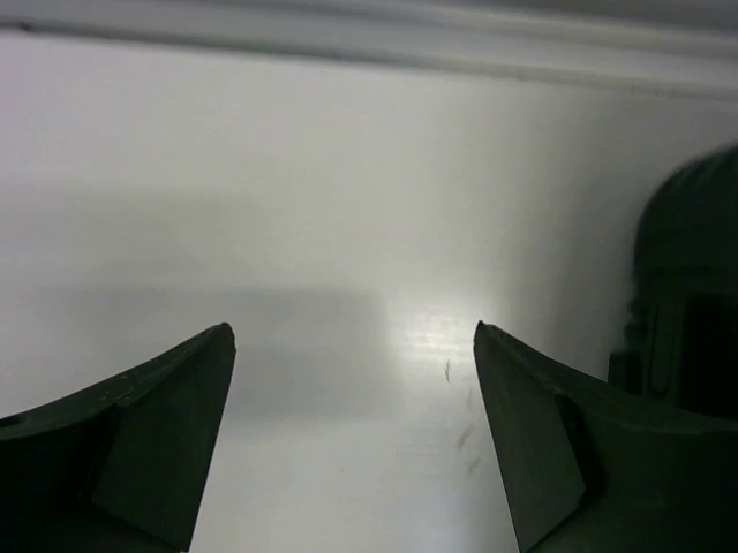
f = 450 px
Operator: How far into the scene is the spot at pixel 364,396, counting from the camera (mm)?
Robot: about 259 mm
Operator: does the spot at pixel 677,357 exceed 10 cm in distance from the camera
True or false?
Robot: true
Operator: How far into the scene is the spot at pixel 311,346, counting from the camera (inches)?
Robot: about 10.1 in
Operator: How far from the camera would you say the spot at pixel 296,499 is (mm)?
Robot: about 252 mm
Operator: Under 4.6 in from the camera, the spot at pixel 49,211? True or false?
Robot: false
